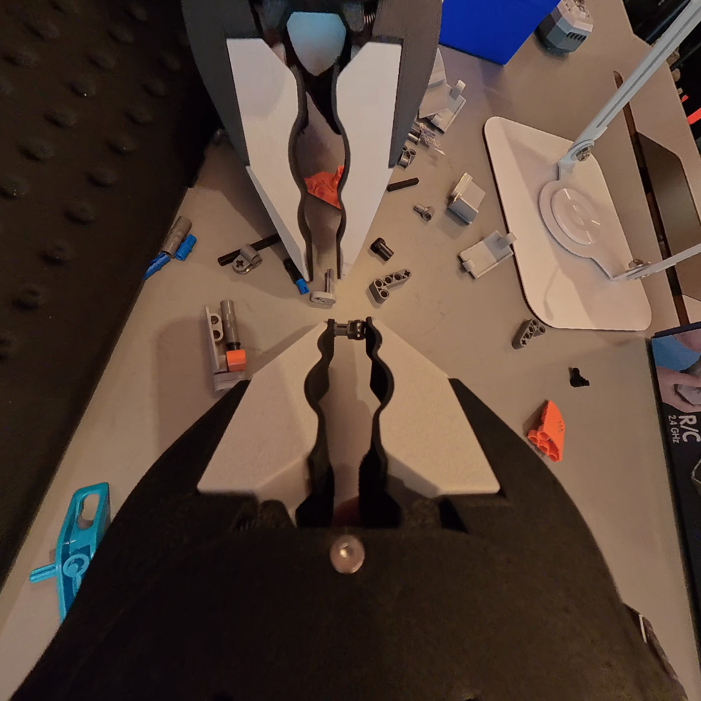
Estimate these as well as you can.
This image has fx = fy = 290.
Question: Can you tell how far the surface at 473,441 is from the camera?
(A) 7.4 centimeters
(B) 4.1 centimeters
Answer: A

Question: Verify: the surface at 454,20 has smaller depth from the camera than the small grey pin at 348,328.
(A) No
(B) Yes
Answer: A

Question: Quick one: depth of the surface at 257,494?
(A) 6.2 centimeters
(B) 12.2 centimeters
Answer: A

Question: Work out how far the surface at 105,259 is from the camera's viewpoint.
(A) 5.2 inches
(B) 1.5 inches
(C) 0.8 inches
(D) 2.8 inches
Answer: A

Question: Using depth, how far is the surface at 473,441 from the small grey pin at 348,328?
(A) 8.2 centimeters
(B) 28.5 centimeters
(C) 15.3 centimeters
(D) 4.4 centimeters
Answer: A

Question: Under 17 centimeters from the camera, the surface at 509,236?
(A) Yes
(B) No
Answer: B

